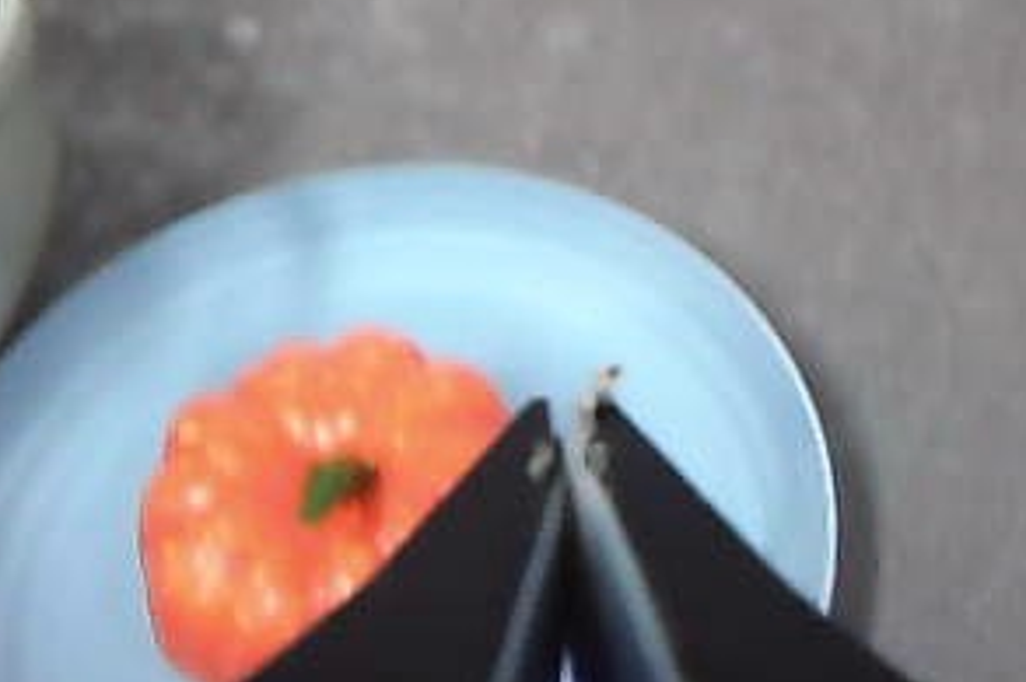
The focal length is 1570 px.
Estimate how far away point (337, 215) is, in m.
0.405
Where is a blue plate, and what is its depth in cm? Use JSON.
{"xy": [523, 278], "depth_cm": 39.9}
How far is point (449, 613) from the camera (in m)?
0.091
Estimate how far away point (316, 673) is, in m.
0.085
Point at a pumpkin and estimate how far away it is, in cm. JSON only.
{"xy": [306, 470], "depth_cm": 30.6}
